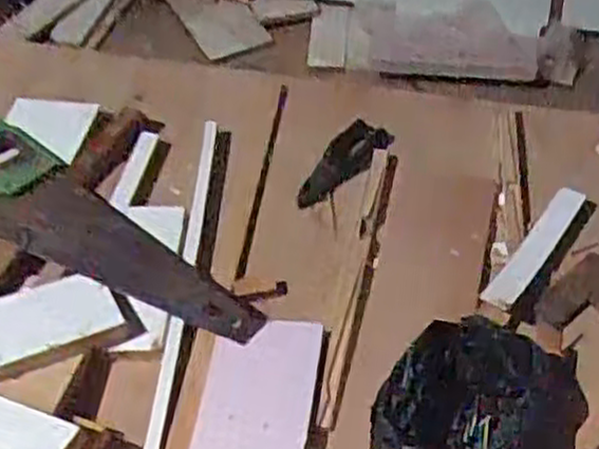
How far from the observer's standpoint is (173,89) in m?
1.082

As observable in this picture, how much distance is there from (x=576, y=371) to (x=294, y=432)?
0.274m

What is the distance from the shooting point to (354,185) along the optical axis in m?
0.926

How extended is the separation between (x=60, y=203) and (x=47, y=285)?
10.7cm

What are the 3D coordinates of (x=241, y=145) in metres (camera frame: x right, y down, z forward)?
(-0.071, -0.100, 1.102)

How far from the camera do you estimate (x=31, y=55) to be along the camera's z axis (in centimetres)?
108.5

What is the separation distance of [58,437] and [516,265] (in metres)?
0.451

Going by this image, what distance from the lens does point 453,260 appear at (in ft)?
2.836

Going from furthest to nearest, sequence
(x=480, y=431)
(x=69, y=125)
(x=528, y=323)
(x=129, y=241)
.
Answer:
(x=69, y=125), (x=129, y=241), (x=528, y=323), (x=480, y=431)

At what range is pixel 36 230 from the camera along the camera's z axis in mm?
869

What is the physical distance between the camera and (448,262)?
0.863 meters

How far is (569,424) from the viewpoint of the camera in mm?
698

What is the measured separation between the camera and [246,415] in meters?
0.724

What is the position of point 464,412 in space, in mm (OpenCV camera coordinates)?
(144, 164, 688)

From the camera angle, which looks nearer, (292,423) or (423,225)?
(292,423)

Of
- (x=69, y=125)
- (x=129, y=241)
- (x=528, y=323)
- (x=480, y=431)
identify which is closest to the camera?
(x=480, y=431)

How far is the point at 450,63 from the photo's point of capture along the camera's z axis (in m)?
2.027

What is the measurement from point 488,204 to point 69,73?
549 millimetres

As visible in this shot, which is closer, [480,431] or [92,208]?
[480,431]

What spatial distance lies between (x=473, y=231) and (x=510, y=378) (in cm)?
20.5

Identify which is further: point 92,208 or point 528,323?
point 92,208

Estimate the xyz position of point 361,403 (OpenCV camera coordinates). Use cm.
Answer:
(7.1, 20.3, 91.3)

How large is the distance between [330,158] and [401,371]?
12.44 inches
